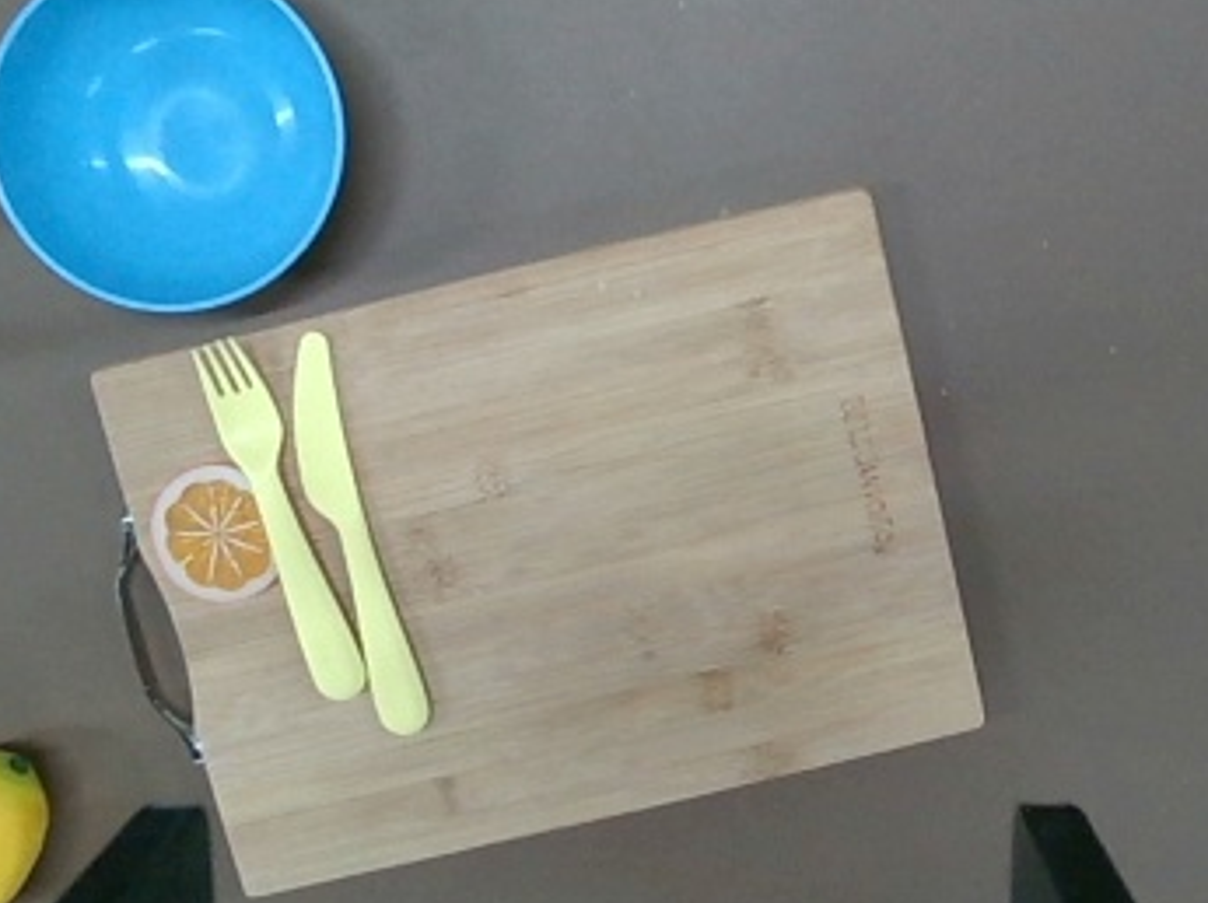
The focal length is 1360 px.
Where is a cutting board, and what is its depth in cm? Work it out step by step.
Location: (646, 467)
Edge pixels: (175, 631), (925, 459)
Size in pixels = sqrt((925 - 175)^2 + (631 - 459)^2) = 769 px
Real size ≈ 32.3 cm
Depth = focal length * real size / size in pixels = 1360 * 32.3 / 769 = 57.1 cm
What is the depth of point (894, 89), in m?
0.563
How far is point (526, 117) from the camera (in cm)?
56.0
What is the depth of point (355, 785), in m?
0.577
